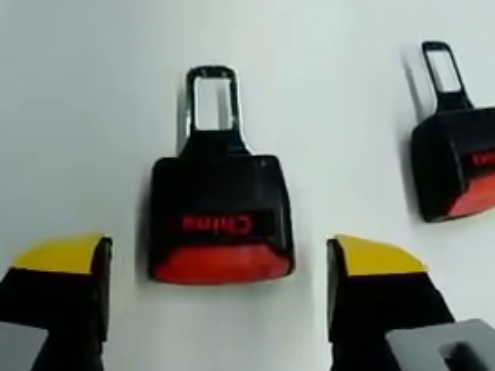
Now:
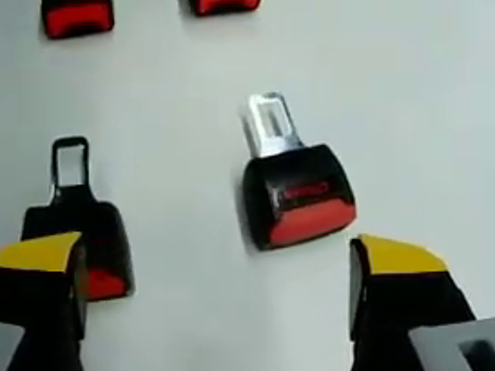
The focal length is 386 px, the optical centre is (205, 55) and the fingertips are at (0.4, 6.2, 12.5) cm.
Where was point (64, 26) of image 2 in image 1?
out of view
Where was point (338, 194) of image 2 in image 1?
out of view
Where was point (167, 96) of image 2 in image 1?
[322, 29]
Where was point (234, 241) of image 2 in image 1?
[399, 208]
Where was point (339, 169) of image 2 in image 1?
out of view
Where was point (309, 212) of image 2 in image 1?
[491, 182]
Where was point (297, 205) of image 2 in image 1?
[481, 172]
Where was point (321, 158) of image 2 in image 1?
out of view
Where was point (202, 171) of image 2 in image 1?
[364, 122]
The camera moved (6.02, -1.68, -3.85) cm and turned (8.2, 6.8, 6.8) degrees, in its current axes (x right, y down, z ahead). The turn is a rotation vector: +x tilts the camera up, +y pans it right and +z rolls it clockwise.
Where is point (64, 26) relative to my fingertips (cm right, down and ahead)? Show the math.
Same point in image 1: out of view, so can't triangulate
Depth: about 25.1 cm
Right of the camera: about -9.6 cm
Down from the camera: about -2.0 cm
Offset = (right, down, depth) - fingertips = (-9.6, -2.0, 25.1) - (0.4, 6.2, 12.5) = (-10.0, -8.2, 12.6) cm
Is that point where the fingertips would close? no
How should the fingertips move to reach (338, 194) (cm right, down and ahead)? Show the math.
Same point in image 1: out of view, so can't triangulate
Depth: about 16.7 cm
Right of the camera: about 6.3 cm
Down from the camera: about 6.6 cm
Offset = (right, down, depth) - fingertips = (6.3, 6.6, 16.7) - (0.4, 6.2, 12.5) = (5.9, 0.4, 4.2) cm
Is that point where the fingertips would close? no
